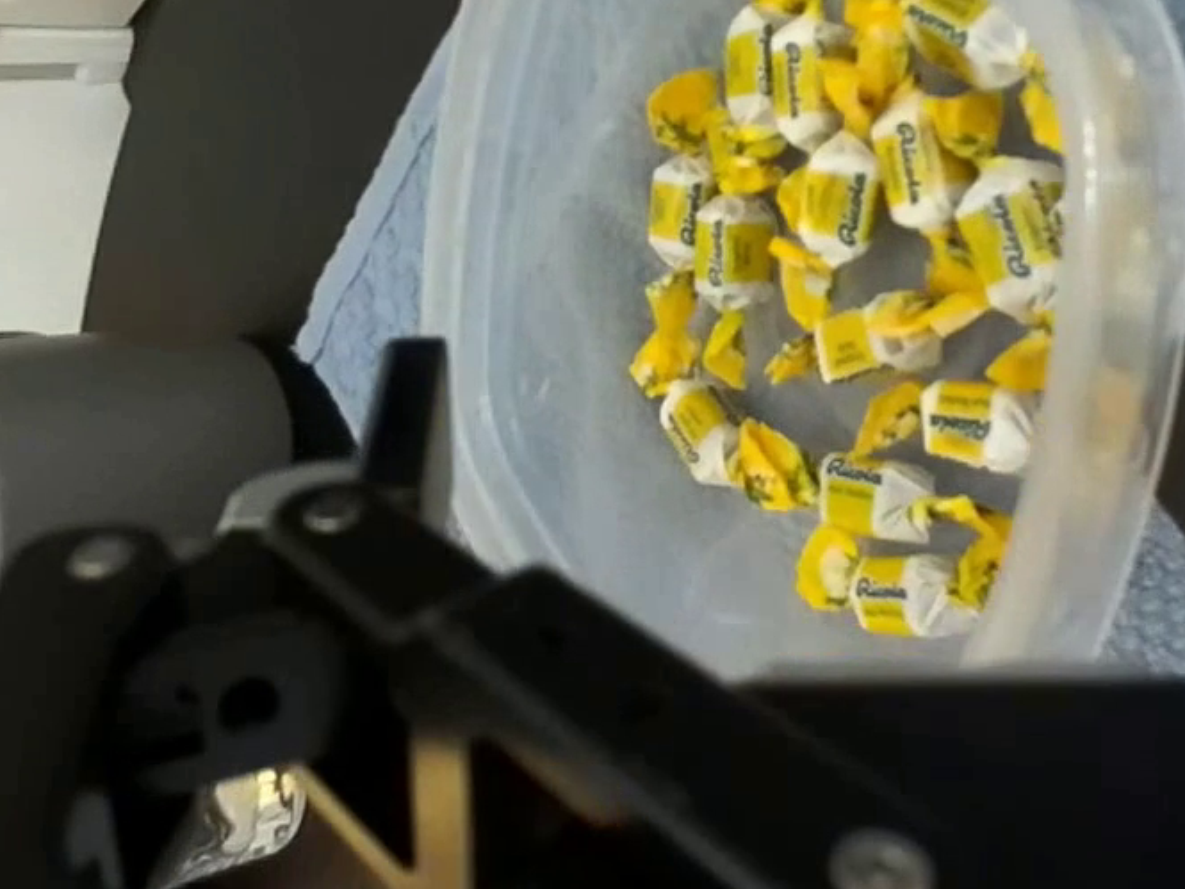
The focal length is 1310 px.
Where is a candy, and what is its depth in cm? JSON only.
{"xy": [1007, 220], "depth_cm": 20.6}
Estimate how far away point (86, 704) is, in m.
0.091
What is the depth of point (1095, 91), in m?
0.166
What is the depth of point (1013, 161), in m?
0.210
